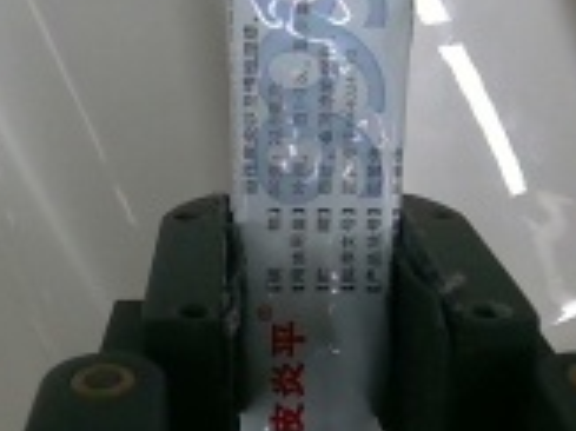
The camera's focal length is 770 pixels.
1. Give me the range from the camera to point (x=86, y=386). Use inches. A rough figure will do.
approx. 3 inches
2. Locate the tube with one point.
(x=319, y=97)
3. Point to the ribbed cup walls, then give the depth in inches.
I don't see any ribbed cup walls in this image.
